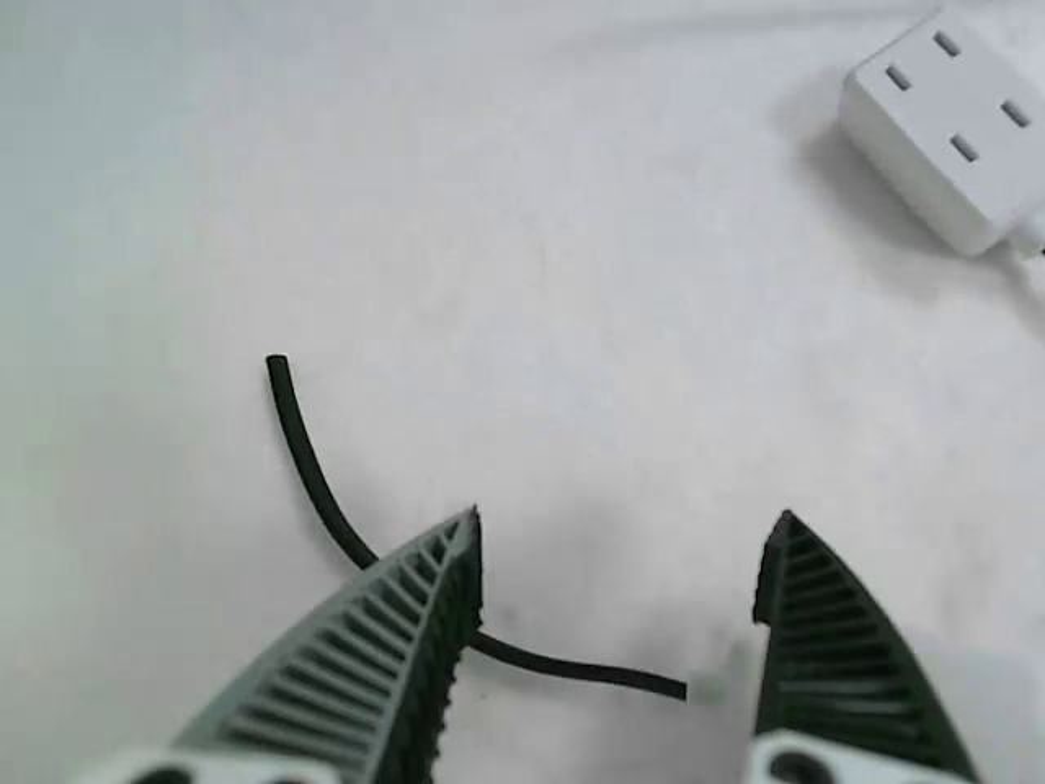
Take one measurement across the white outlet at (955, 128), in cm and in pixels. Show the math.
Actual size ≈ 5.0 cm
Edges: (884, 47), (1031, 215)
Size in pixels = √((1031 - 884)² + (215 - 47)²) = 223 px
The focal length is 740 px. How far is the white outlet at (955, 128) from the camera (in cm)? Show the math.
Depth = focal length × actual size / size in pixels = 740 × 5.0 / 223 = 16.6 cm
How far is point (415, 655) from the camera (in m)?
0.092
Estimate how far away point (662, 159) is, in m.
0.195
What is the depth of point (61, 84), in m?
0.235
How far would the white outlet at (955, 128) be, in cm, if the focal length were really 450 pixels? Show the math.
Depth = focal length × actual size / size in pixels = 450 × 5.0 / 223 = 10.1 cm
